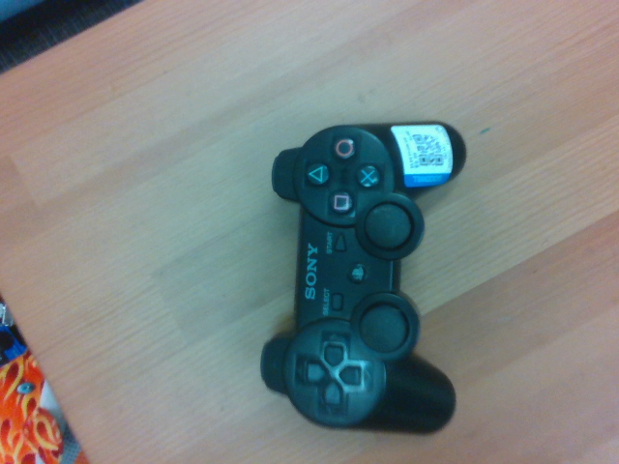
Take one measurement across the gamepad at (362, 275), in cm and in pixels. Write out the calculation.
True size ≈ 13.2 cm
Opposite edges: (356, 426), (368, 125)
Apparent size = √((368 - 356)² + (426 - 125)²) = 301 px
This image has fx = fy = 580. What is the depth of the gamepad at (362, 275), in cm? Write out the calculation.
Depth = focal length × true size / apparent size = 580 × 13.2 / 301 = 25.4 cm
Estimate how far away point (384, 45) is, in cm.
30.1
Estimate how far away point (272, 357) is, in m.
0.266
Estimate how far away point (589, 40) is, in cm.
30.0
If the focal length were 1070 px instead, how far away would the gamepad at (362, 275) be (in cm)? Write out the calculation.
Depth = focal length × true size / apparent size = 1070 × 13.2 / 301 = 46.9 cm
